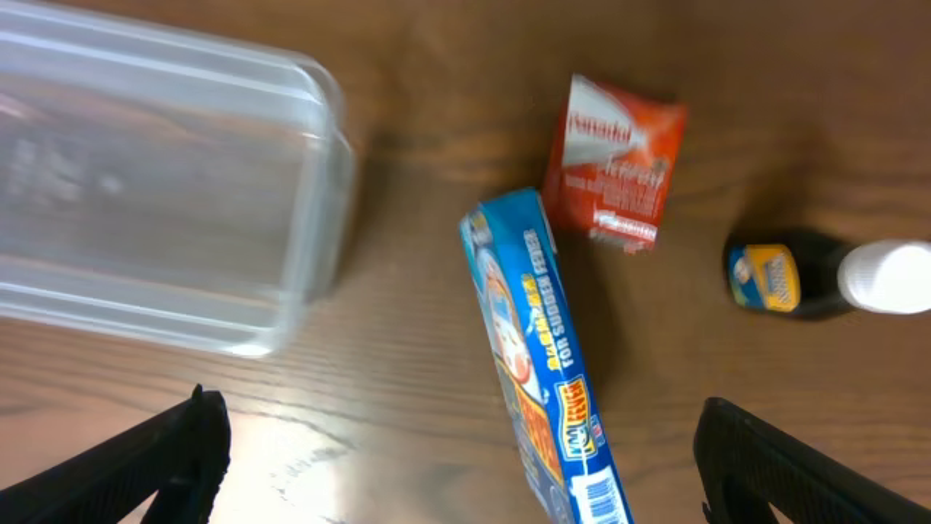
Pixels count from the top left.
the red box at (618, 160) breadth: 70 millimetres
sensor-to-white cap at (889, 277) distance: 194 millimetres
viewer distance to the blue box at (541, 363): 198 millimetres
